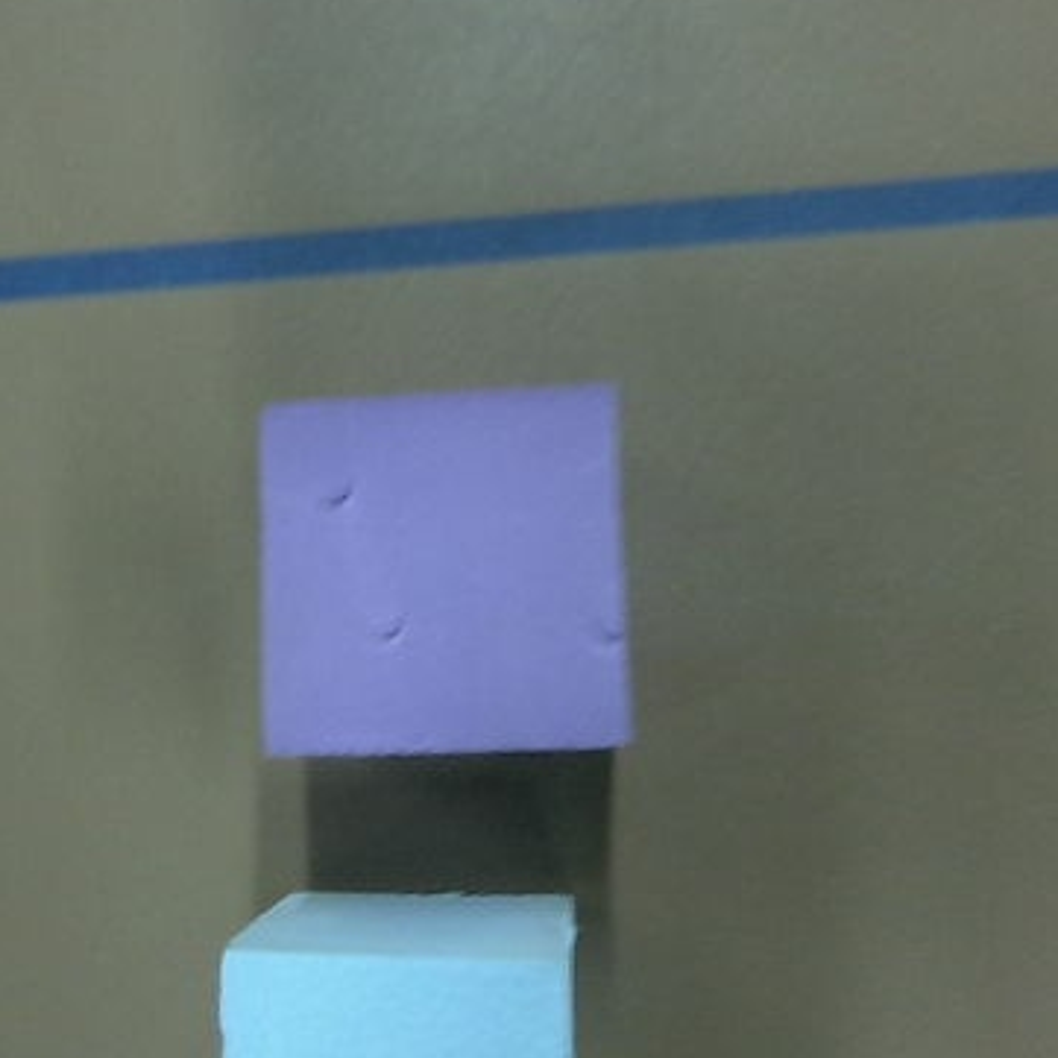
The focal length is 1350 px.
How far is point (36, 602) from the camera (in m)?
0.298
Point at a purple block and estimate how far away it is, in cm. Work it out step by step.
Location: (441, 529)
Endpoints: (266, 577), (623, 567)
Size in the image = √((623 - 266)² + (577 - 567)²) = 357 px
True size ≈ 6.0 cm
Distance from the camera = focal length × true size / size in the image = 1350 × 6.0 / 357 = 22.7 cm
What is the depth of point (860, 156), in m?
0.283
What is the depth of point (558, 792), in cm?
27.8
